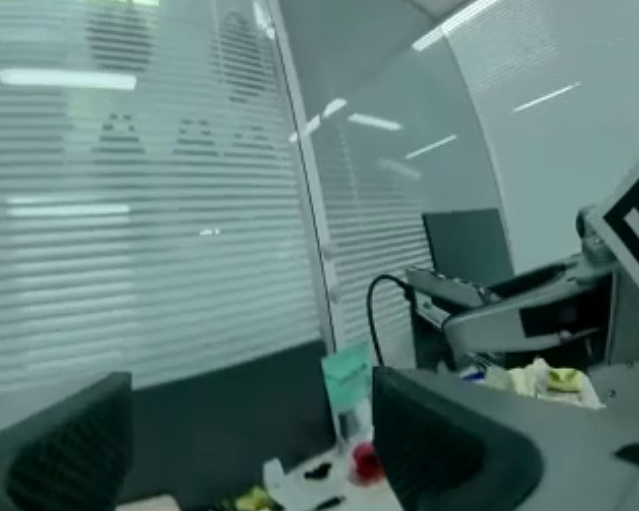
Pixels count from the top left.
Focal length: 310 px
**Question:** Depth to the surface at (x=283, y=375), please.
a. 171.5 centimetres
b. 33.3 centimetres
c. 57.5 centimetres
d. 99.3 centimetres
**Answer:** c. 57.5 centimetres

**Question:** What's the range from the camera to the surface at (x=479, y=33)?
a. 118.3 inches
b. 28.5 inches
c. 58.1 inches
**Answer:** c. 58.1 inches

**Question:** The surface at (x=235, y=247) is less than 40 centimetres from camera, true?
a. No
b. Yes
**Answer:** a. No

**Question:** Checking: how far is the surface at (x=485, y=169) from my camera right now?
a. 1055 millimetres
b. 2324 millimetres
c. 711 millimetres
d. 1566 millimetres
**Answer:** d. 1566 millimetres

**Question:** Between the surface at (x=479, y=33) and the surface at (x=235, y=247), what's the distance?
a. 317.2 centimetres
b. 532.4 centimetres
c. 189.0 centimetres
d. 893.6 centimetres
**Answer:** c. 189.0 centimetres

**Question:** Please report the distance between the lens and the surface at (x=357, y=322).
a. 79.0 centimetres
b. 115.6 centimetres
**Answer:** a. 79.0 centimetres

